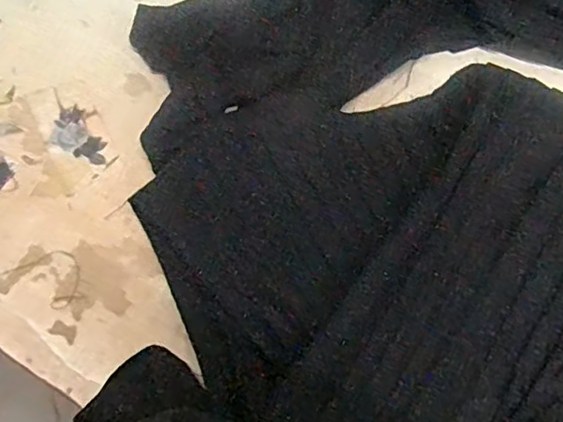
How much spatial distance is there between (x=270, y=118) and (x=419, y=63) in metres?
0.144

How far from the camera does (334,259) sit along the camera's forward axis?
0.365 meters

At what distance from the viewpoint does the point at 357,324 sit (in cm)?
35.2

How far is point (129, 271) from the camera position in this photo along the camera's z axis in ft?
1.241

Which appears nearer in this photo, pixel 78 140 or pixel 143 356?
pixel 143 356

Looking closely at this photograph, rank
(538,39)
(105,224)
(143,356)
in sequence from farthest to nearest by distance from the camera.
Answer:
(538,39) > (105,224) > (143,356)

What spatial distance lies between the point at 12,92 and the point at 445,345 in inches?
14.81

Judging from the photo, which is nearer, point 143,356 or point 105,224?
point 143,356

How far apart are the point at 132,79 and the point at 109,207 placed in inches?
4.86

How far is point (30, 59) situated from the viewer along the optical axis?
1.565 feet

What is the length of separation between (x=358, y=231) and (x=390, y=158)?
5.7 cm

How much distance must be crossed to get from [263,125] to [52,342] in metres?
0.193

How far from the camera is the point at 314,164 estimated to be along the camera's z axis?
0.390m

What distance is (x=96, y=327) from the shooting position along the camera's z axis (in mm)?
364

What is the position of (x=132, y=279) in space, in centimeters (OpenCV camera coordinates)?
(-9.5, 4.3, 37.6)

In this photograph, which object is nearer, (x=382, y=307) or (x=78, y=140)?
(x=382, y=307)

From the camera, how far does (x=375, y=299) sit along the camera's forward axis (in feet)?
1.170

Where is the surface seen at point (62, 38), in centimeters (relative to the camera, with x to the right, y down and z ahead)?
(-19.0, -15.0, 48.6)

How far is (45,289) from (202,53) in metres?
0.201

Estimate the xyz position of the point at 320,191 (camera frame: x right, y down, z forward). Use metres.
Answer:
(0.026, -0.014, 0.381)

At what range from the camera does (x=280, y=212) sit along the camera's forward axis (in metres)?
0.375

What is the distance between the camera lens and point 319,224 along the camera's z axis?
0.373 m

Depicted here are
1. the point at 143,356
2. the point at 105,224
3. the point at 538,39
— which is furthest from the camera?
the point at 538,39
